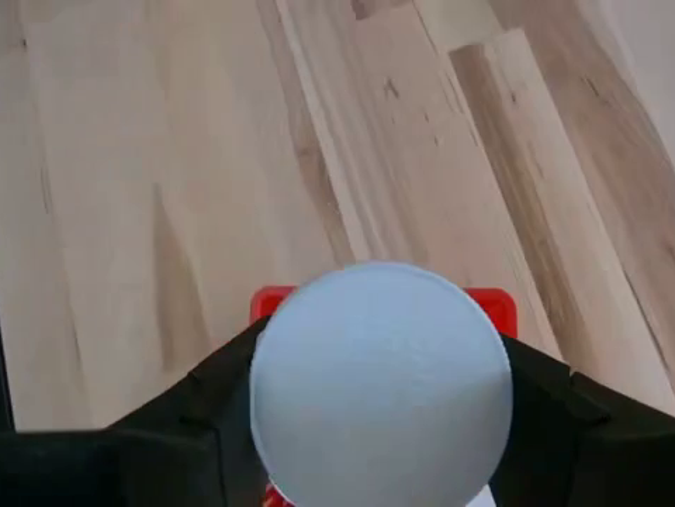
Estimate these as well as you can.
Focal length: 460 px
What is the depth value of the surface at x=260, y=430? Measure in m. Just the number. 0.074
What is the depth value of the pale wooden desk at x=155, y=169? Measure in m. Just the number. 0.282
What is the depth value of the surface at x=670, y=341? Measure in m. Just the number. 0.229
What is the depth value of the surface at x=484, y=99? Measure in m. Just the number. 0.261
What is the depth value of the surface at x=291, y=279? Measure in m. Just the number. 0.260
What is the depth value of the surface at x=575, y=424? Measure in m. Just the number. 0.062
